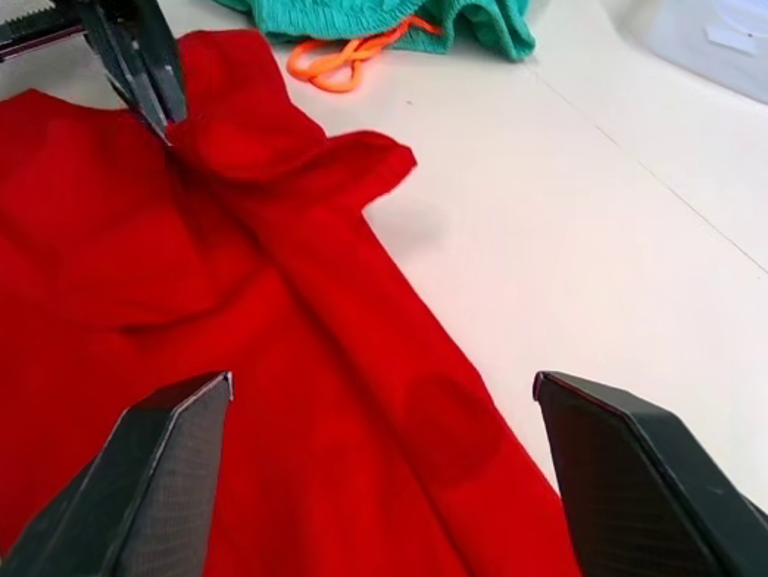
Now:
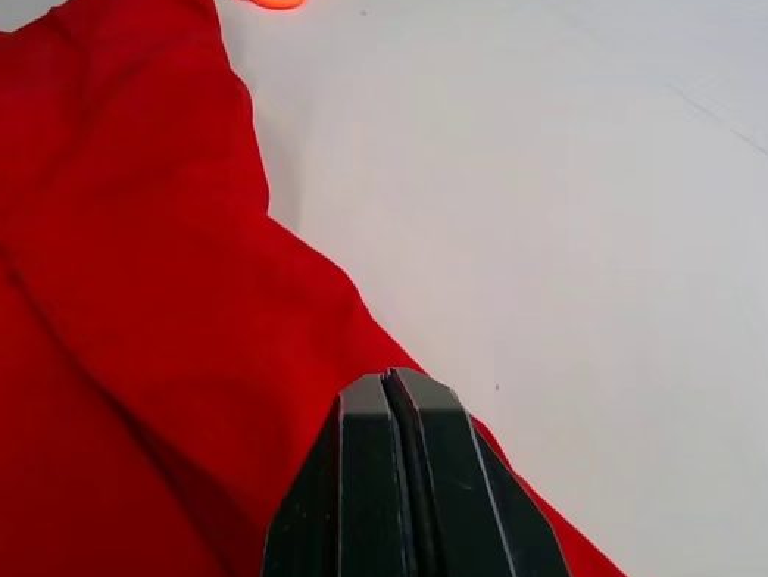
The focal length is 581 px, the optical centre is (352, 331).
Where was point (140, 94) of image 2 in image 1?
[223, 176]
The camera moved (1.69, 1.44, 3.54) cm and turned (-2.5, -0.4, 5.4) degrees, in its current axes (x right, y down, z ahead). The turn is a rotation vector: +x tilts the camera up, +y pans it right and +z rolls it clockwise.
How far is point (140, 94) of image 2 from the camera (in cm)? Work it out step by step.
Same point in image 1: (223, 176)
Lens distortion: small
Corrected for the turn = (223, 176) rotated by (2.5, 0.4, -5.4) degrees = (210, 162)
Shift in x = 210 − 140 = 70 px
Pixels from centre = 210 − 352 = -142 px
Depth = (focal length × move right − pixels from centre × move ahead) / shift = (581 × 1.69 − (-142) × 3.54) / 70 = (981.89 − (-502.68)) / 70 = 1484.57 / 70 = 21.2 cm
